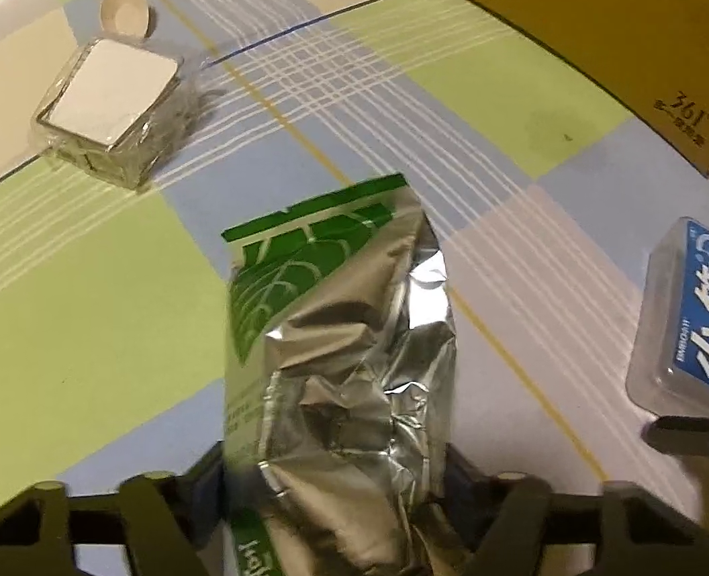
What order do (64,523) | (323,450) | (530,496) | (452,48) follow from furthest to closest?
(452,48) → (323,450) → (530,496) → (64,523)

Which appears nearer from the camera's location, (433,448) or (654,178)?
(433,448)

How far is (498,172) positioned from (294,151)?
0.320ft

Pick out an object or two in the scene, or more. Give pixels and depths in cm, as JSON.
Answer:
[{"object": "foil pouch", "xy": [340, 369], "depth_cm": 12.9}]

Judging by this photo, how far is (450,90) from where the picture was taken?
25.9 centimetres

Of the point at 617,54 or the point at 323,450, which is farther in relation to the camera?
the point at 617,54

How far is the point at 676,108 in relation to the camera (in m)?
0.232

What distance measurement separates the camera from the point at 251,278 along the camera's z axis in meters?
0.145

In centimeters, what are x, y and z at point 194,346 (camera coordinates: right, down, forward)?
(-6.1, 2.1, 18.3)

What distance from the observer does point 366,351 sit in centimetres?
13.3

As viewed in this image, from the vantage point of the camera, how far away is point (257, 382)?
0.126 m

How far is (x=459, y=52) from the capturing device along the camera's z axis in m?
0.279

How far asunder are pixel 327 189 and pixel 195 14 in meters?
0.185

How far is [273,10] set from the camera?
0.294m

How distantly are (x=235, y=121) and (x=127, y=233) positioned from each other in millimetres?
80

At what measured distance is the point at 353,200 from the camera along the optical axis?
0.508ft

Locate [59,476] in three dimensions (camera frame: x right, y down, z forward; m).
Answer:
(-0.111, 0.069, 0.155)

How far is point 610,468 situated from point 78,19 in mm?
427
